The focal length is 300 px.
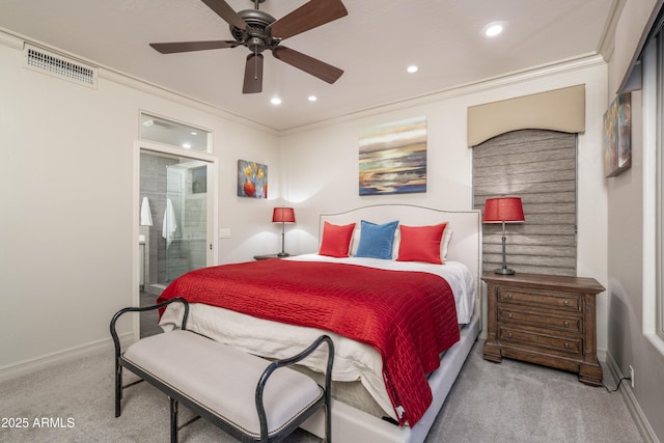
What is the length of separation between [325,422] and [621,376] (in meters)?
2.17

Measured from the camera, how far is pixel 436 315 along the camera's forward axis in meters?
1.88

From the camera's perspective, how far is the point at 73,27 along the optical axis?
2.30 m

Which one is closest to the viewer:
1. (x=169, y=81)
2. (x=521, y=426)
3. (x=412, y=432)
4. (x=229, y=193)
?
(x=412, y=432)

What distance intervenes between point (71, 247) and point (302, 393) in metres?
2.65

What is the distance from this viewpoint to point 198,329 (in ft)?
6.98

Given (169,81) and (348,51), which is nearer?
(348,51)

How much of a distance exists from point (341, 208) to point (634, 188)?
2.92m

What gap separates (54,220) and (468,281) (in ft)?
12.4

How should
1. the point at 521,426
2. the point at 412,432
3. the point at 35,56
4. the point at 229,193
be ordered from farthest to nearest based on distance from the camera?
the point at 229,193
the point at 35,56
the point at 521,426
the point at 412,432

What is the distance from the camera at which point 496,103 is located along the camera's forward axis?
121 inches

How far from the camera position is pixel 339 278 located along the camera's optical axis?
2.06m

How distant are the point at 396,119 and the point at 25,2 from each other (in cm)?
340

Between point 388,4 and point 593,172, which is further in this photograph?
point 593,172

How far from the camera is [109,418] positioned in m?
1.83

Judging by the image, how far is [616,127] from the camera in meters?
2.10

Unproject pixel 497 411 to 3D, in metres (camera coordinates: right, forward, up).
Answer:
(1.05, 1.89, -1.21)

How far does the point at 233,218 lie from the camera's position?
411cm

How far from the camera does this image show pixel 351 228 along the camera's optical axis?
3.57 metres

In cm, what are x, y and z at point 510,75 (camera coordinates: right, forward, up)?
(180, 298, 147)

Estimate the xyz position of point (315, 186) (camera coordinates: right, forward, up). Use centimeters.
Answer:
(-24, 448, 53)

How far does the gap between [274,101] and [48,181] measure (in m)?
2.36

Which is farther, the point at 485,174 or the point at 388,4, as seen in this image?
the point at 485,174
